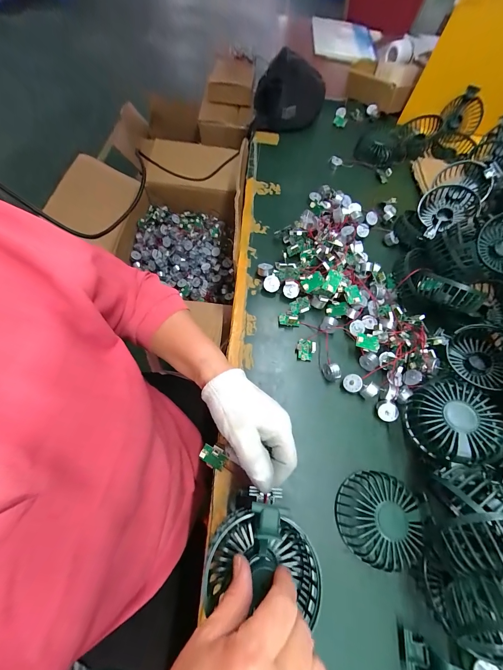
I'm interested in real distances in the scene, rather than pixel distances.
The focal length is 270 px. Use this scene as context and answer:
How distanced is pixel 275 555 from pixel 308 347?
0.230m

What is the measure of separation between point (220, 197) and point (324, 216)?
1.117 feet

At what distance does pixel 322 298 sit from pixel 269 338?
0.310 ft

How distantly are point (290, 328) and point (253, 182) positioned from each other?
335 millimetres

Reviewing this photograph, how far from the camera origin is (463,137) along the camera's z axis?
0.650m

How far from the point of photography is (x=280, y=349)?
372 mm

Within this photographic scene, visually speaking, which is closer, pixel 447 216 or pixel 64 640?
pixel 64 640

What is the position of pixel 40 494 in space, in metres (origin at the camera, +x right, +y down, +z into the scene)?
(-0.134, 0.101, 0.170)

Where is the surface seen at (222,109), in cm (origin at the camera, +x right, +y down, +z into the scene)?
(-11.7, -91.8, 109.2)

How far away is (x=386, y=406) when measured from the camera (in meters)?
0.331

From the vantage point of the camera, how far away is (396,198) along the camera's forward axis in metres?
0.528

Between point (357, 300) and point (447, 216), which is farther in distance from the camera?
point (447, 216)

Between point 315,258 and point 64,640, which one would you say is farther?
point 315,258

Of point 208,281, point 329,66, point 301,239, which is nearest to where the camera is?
point 301,239

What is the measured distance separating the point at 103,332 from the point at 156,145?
2.289 feet

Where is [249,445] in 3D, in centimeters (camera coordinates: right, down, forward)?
(-0.2, 9.3, 22.6)

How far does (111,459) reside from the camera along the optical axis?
22.4cm

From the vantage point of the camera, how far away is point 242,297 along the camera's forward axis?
40.5 cm

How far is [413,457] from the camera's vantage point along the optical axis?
0.320 m

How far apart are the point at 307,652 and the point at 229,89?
1427mm

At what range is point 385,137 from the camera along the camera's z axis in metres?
0.584

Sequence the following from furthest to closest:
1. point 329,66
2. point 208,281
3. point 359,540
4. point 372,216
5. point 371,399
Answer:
point 329,66
point 208,281
point 372,216
point 371,399
point 359,540

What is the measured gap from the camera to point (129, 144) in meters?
1.308
